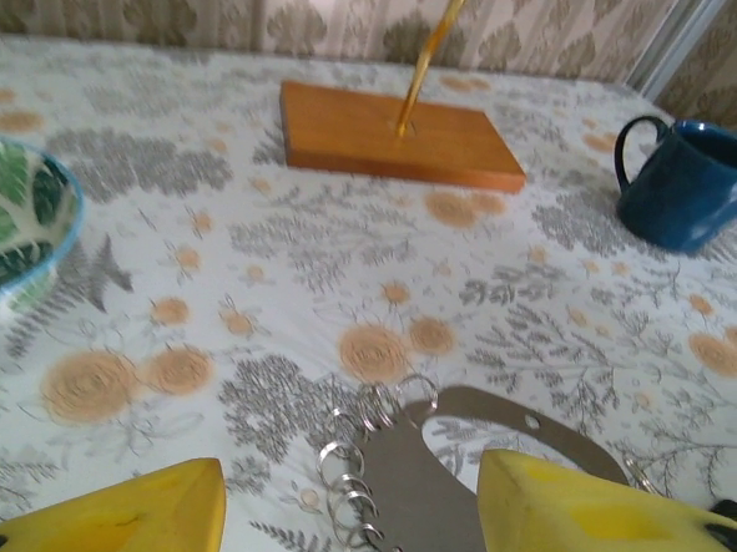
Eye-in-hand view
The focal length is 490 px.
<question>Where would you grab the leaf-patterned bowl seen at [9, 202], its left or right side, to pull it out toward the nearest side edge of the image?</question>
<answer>left</answer>
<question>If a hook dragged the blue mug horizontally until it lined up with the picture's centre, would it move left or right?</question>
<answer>left</answer>
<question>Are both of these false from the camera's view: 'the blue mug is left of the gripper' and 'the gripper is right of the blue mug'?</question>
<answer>yes</answer>
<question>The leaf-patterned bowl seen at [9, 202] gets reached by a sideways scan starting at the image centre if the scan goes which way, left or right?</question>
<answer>left</answer>
